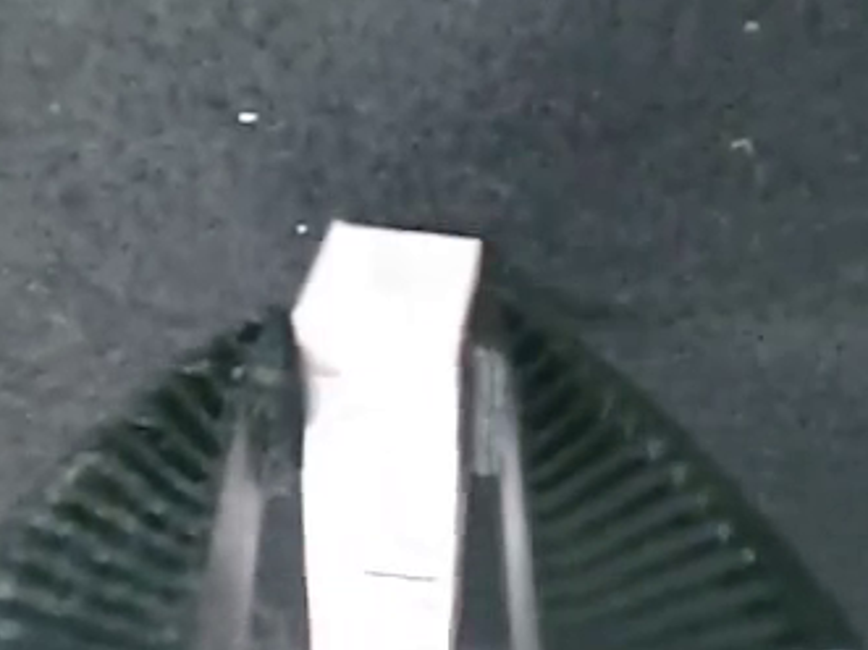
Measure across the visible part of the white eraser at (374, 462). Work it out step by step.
Physical size ≈ 1.8 cm
Endpoints: (303, 458), (462, 469)
Apparent size = √((462 − 303)² + (469 − 458)²) = 159 px
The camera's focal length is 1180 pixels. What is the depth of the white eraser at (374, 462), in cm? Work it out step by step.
Depth = focal length × physical size ÷ apparent size = 1180 × 1.8 ÷ 159 = 13.4 cm
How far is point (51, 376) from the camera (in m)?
0.141
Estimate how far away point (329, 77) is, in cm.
11.6
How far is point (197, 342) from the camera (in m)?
0.135
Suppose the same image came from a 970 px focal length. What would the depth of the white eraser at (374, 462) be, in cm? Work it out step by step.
Depth = focal length × physical size ÷ apparent size = 970 × 1.8 ÷ 159 = 11.0 cm
